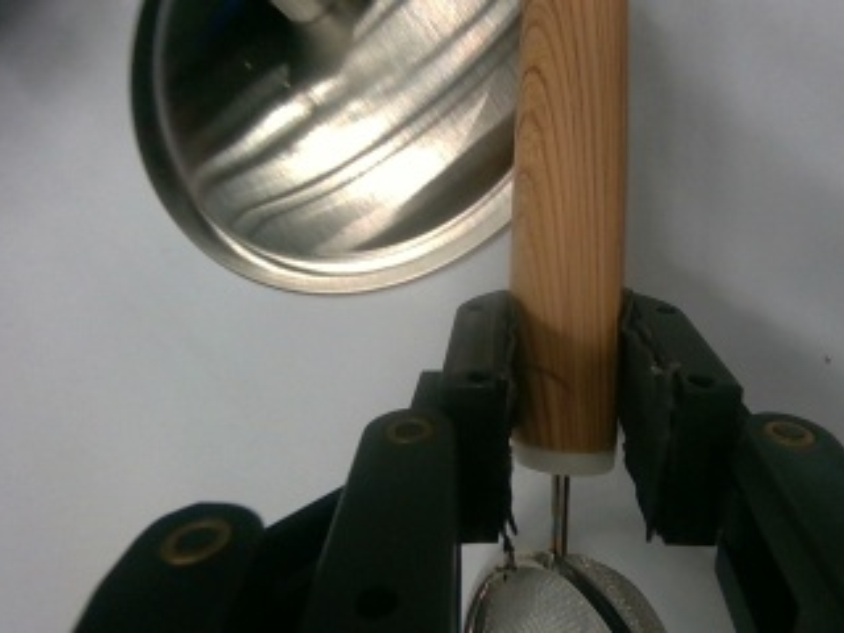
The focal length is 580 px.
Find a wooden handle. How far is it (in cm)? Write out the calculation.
Pixel: (568, 178)
Edges: (512, 235), (620, 238)
Span in the image = √((620 − 512)² + (238 − 235)²) = 108 px
Physical span ≈ 1.8 cm
Distance from the camera = focal length × physical span / span in the image = 580 × 1.8 / 108 = 9.7 cm
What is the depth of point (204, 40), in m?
0.165
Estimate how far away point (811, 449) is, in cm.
6.8
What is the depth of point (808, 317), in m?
0.123
